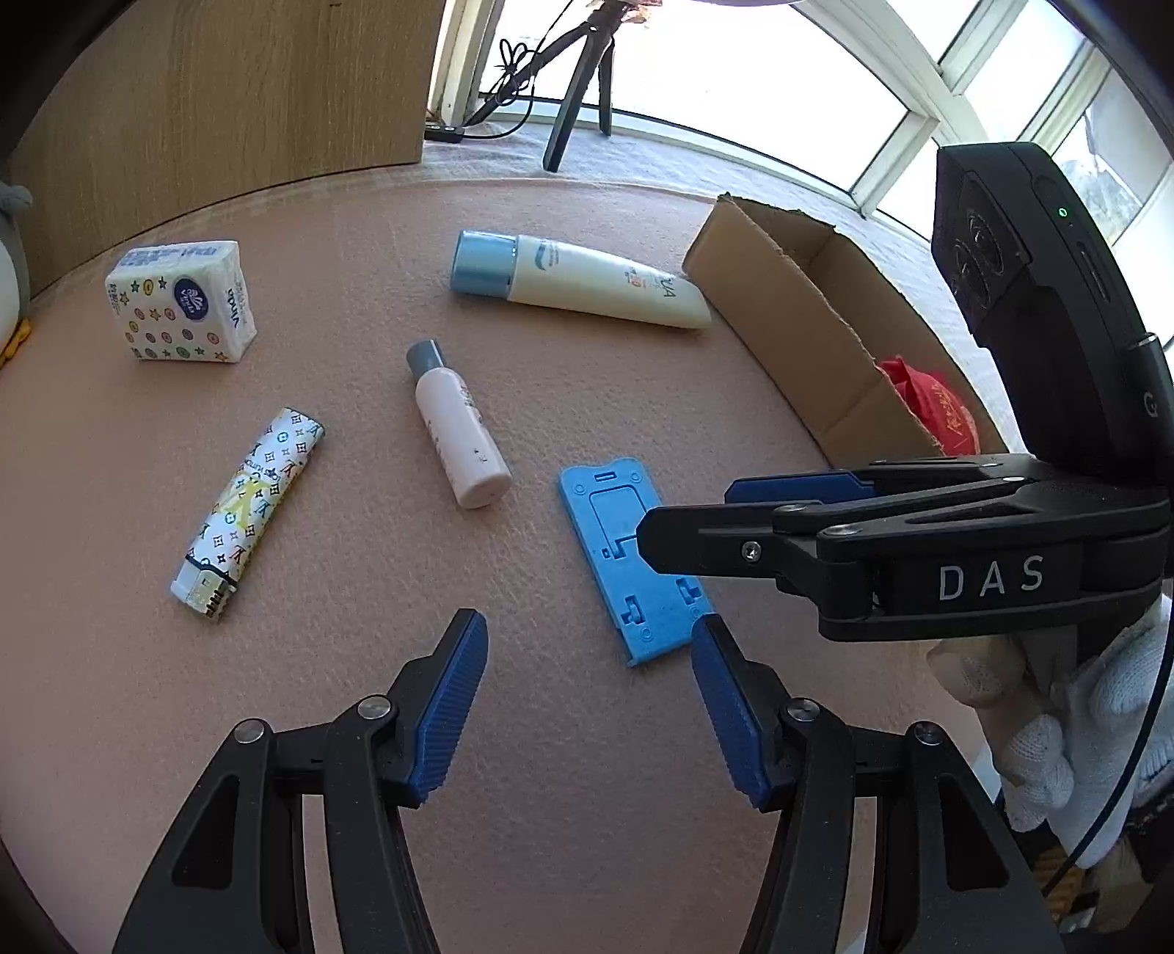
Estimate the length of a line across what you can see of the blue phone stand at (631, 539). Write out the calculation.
Real size ≈ 7.3 cm
Edge pixels: (602, 466), (675, 648)
Apparent size = √((675 − 602)² + (648 − 466)²) = 196 px
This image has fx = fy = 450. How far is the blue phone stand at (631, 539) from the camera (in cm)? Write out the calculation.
Depth = focal length × real size ÷ apparent size = 450 × 7.3 ÷ 196 = 16.8 cm
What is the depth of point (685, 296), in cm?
22.3
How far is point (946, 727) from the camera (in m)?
0.176
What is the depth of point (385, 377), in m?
0.169
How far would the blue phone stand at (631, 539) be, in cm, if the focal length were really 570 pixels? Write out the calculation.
Depth = focal length × real size ÷ apparent size = 570 × 7.3 ÷ 196 = 21.2 cm
